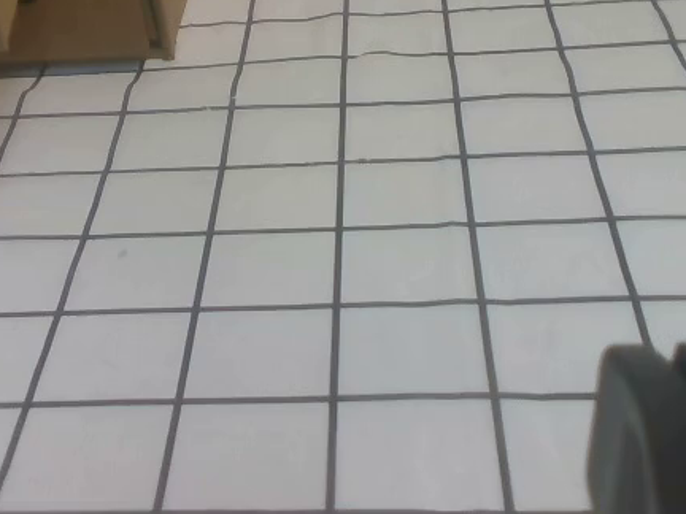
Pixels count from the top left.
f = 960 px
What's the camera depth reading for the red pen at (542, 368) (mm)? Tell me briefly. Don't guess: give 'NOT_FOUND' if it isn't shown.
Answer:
NOT_FOUND
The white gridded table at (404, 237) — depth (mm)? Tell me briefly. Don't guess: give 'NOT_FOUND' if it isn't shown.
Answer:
Looks like 342 mm.
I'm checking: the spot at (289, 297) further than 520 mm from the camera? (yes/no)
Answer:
no
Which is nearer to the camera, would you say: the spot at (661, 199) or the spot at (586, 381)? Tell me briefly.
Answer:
The spot at (586, 381), by the look of it.
